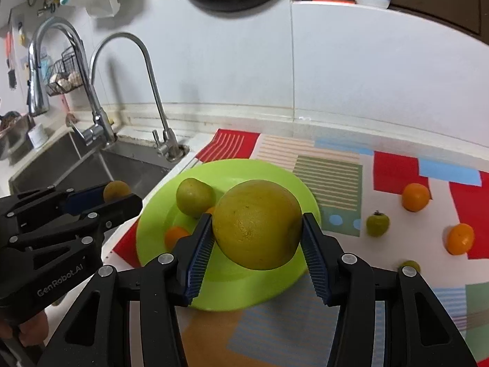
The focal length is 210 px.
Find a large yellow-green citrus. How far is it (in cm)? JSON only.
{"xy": [257, 225], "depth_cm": 10.0}
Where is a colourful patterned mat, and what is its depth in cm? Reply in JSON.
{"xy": [392, 164], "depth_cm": 29.9}
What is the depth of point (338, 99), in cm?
32.6
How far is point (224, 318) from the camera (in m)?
0.159
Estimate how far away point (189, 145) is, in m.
0.419
